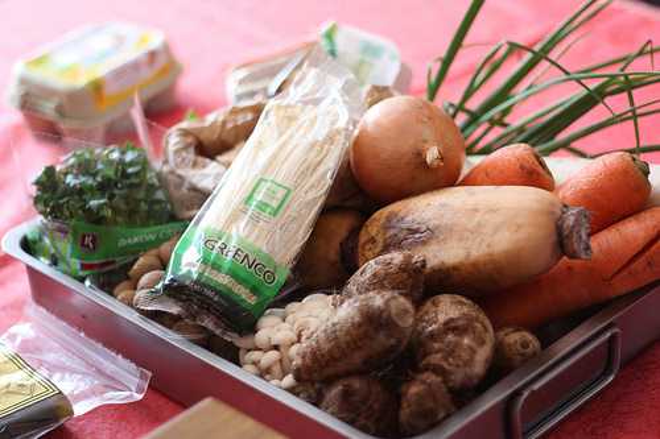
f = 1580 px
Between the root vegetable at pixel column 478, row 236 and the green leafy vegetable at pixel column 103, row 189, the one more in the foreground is the root vegetable.
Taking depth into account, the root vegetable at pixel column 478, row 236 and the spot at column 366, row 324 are 0.119 m apart.
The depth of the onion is 1.139 m.
